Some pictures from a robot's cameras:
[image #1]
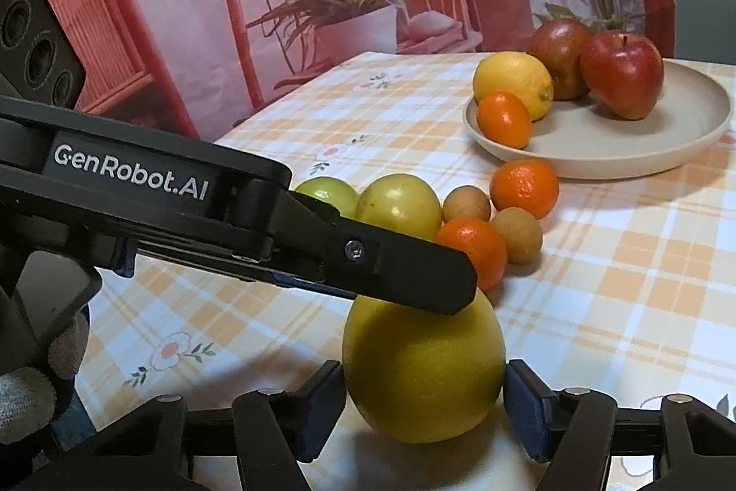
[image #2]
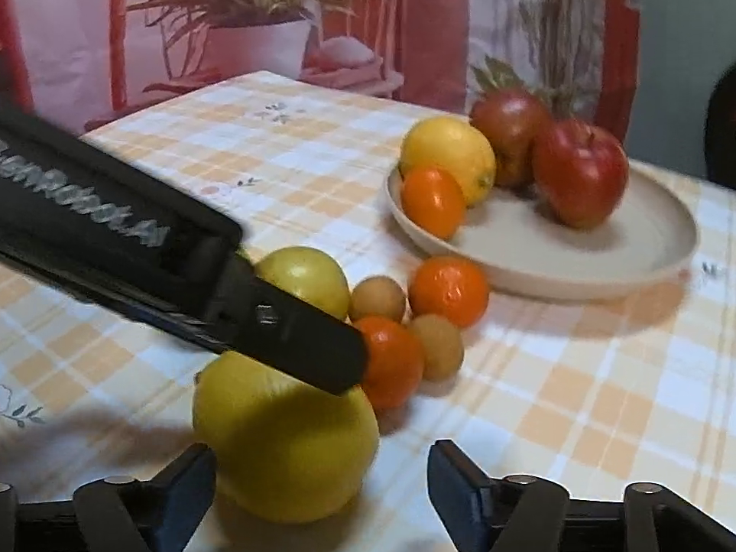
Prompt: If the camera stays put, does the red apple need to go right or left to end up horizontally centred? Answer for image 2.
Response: left

